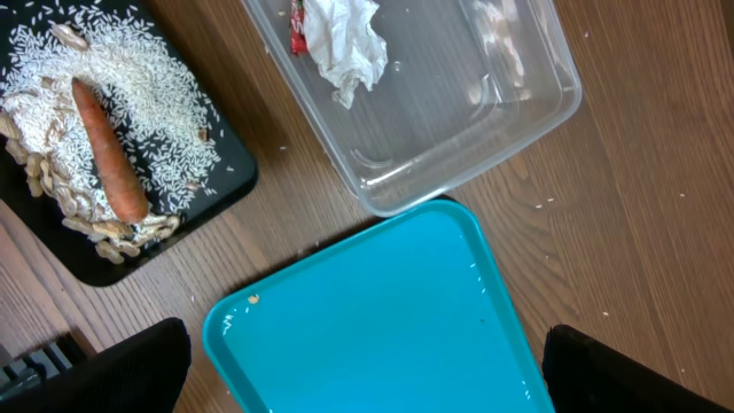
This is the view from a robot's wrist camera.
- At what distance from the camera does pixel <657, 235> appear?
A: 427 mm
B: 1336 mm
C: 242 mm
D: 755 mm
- A
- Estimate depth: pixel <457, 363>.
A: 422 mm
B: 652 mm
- A
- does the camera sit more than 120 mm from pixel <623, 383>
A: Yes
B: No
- B
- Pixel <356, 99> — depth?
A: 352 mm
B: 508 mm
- A
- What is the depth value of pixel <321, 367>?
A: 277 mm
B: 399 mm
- B
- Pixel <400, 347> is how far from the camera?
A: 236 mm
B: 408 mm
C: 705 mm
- B
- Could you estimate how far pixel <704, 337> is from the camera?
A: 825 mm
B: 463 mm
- B
